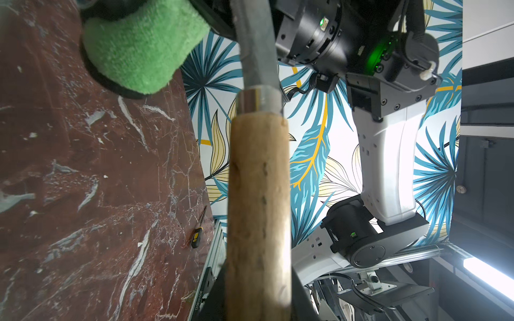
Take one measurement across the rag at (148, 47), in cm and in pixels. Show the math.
Physical size ≈ 6.7 cm
Endpoints: (94, 65), (209, 27)
Size in the image = √((209 - 94)² + (65 - 27)²) = 121 px
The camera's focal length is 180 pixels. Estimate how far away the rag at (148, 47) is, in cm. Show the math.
Distance from the camera = focal length × physical size / size in the image = 180 × 6.7 / 121 = 10.0 cm
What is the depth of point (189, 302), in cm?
36.5
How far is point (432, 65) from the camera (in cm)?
17.2
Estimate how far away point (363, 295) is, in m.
0.070
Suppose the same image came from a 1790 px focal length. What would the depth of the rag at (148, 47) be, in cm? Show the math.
Distance from the camera = focal length × physical size / size in the image = 1790 × 6.7 / 121 = 99.1 cm
